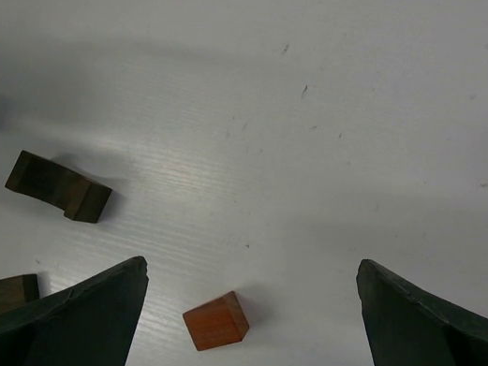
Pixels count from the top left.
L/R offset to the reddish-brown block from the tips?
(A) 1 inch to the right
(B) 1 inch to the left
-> (B) 1 inch to the left
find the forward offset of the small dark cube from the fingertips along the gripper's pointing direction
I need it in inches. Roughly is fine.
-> 2 inches
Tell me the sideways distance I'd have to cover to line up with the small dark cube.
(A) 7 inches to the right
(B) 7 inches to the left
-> (B) 7 inches to the left
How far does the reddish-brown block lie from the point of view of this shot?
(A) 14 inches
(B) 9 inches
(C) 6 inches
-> (B) 9 inches
